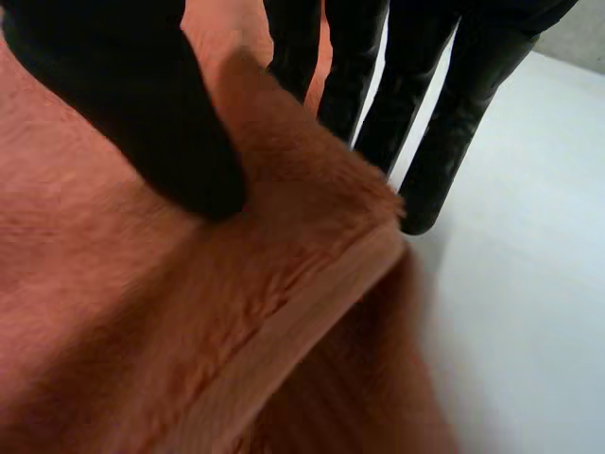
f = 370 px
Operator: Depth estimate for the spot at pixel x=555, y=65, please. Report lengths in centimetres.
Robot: 51.0 centimetres
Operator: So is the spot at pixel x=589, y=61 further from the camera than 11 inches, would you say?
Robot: yes
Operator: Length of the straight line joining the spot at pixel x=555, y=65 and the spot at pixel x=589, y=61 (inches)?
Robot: 3.2 inches
